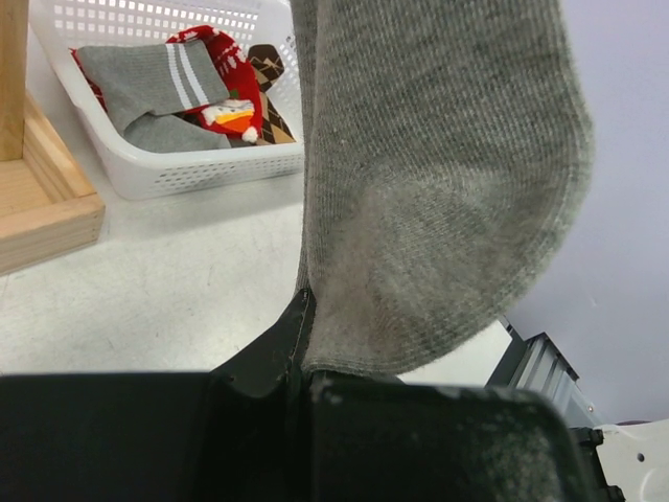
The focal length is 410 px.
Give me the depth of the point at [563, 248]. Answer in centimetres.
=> 63.2 centimetres
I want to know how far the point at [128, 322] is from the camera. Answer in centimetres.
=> 33.5 centimetres
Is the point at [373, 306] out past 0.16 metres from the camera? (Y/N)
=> N
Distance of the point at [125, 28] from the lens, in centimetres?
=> 45.6 centimetres
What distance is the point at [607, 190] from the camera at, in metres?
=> 0.571 metres
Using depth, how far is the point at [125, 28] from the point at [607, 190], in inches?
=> 25.6 inches
